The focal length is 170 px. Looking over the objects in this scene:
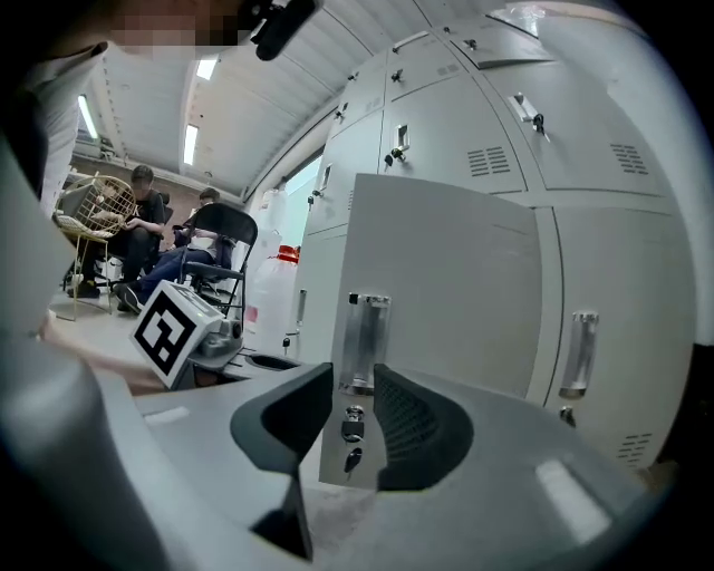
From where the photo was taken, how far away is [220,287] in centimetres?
318.2

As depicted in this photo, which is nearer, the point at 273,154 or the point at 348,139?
the point at 348,139

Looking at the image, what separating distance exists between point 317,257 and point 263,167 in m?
3.79

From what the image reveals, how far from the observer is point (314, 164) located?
7.538 feet

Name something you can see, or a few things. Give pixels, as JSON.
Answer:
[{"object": "handle", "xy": [363, 336]}, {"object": "key", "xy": [348, 458]}]

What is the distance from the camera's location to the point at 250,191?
137.07 inches

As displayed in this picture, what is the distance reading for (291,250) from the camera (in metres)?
0.68

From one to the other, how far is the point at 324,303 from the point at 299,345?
0.523 ft

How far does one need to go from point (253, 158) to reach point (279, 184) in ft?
2.48

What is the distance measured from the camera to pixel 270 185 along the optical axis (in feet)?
10.81

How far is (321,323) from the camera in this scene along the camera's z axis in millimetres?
409

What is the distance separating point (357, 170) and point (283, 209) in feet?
4.57

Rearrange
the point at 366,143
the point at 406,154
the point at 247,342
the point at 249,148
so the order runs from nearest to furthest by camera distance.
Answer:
the point at 406,154 → the point at 366,143 → the point at 247,342 → the point at 249,148

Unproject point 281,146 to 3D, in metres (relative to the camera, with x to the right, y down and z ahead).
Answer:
(-1.275, -2.353, 2.319)

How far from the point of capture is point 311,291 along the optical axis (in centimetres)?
45.8

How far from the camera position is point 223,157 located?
2.48m

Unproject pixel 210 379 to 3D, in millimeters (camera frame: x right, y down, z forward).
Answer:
(-124, 84, 105)
